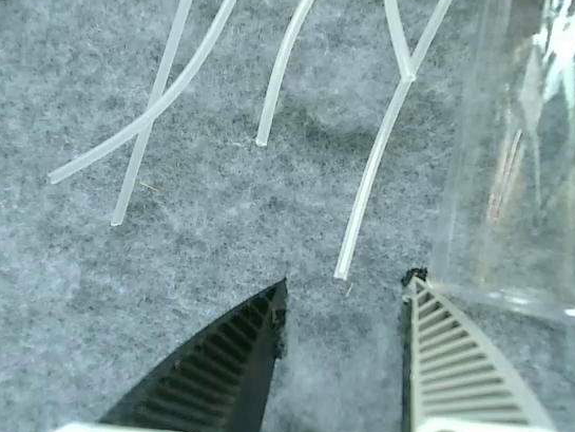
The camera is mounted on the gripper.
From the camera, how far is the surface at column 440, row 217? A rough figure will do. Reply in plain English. The surface at column 440, row 217 sits 130 mm from the camera.
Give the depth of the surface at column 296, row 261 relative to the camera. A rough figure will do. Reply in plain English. From the lens, the surface at column 296, row 261 is about 136 mm away.
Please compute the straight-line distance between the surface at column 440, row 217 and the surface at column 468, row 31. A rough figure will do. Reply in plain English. The Euclidean distance from the surface at column 440, row 217 to the surface at column 468, row 31 measures 52 mm.
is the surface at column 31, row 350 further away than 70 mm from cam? yes
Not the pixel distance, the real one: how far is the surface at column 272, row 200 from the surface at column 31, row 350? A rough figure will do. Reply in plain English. Measured in 3D, the distance from the surface at column 272, row 200 to the surface at column 31, row 350 is 89 mm.
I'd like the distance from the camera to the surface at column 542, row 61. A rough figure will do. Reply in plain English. The surface at column 542, row 61 has a depth from the camera of 128 mm.
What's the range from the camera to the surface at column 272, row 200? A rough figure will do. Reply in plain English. The distance from the camera to the surface at column 272, row 200 comes out to 139 mm.
